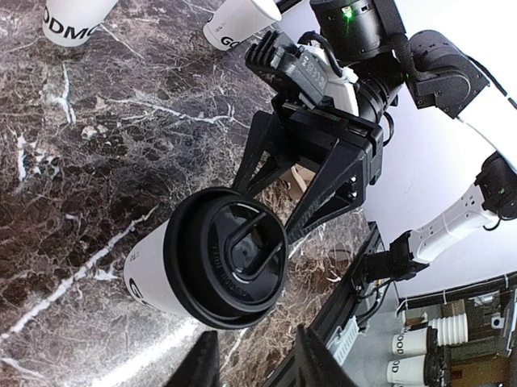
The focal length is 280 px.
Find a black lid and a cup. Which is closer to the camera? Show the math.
Black lid: at (224, 245), depth ≈ 14.2 cm
Cup: at (237, 19), depth ≈ 36.6 cm
Depths: 14.2 < 36.6
Answer: black lid
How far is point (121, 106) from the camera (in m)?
0.258
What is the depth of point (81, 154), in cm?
21.3
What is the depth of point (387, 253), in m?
0.542
